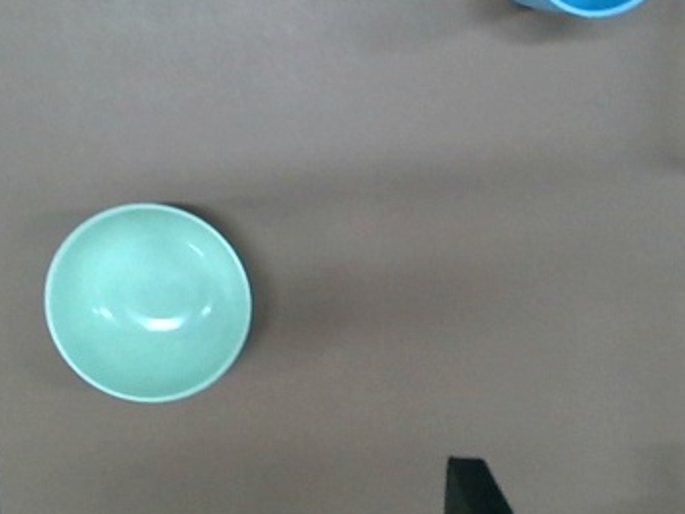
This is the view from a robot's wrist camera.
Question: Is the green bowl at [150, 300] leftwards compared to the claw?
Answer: yes

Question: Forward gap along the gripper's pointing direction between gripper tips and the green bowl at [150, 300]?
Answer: approx. 37.9 centimeters

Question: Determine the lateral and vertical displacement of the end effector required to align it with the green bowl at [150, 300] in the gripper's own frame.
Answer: 7.7 centimeters left; 5.9 centimeters down

